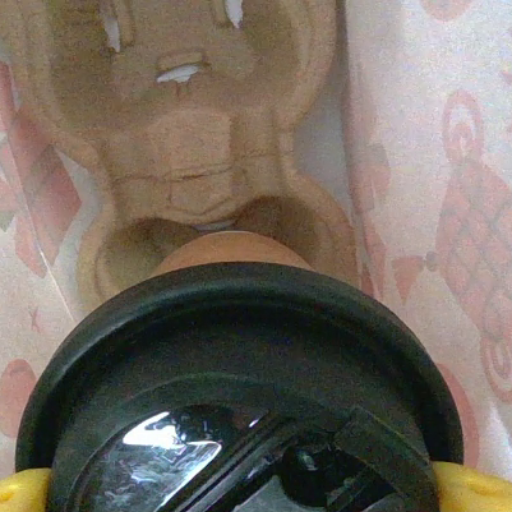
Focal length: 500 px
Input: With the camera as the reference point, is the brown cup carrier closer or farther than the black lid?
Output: Farther
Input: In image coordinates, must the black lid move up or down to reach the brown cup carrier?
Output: Up
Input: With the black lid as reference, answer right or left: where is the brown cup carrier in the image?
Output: Left
